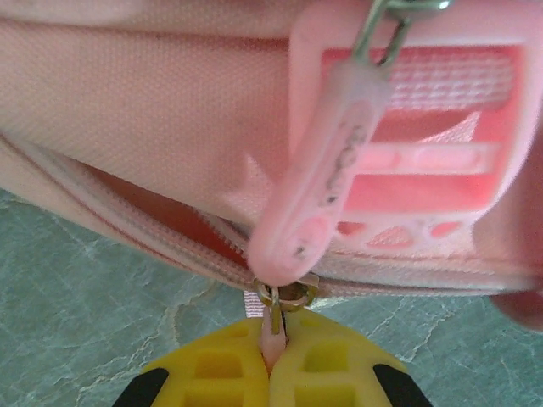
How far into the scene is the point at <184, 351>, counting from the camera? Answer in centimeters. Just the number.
7

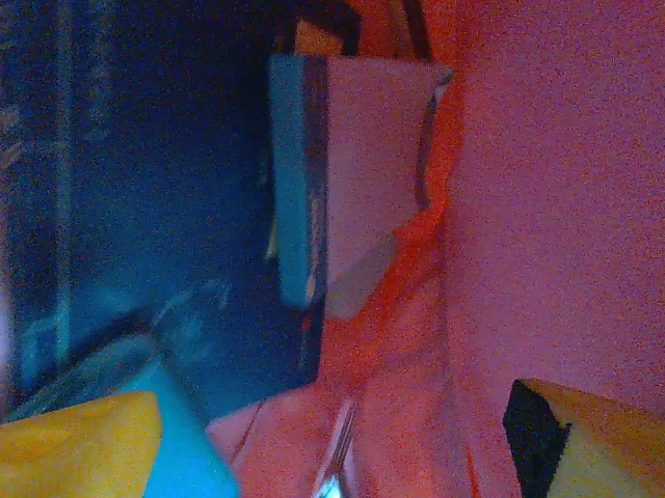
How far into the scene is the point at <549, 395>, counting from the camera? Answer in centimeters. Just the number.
8

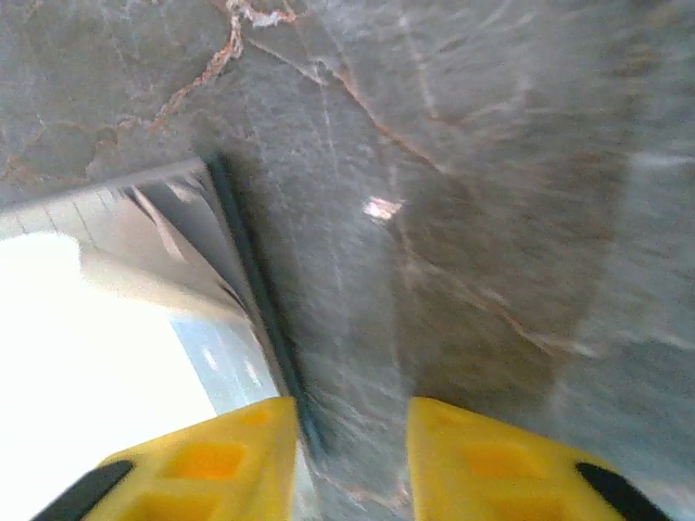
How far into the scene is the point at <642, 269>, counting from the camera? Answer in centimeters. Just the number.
6

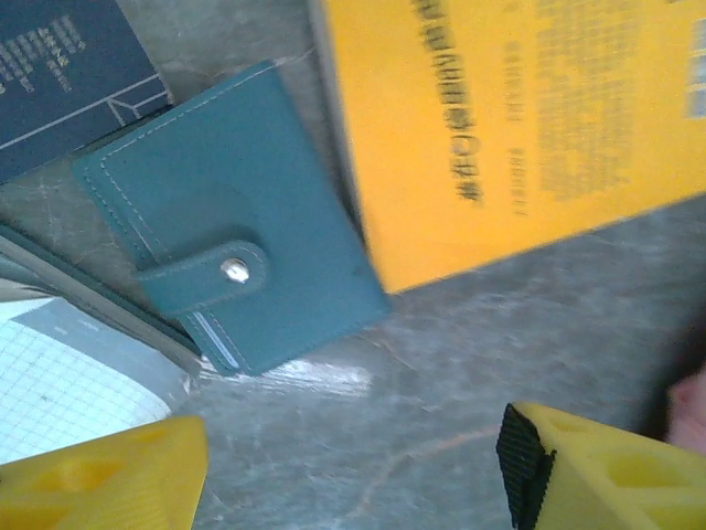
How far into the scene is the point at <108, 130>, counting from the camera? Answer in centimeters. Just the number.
14

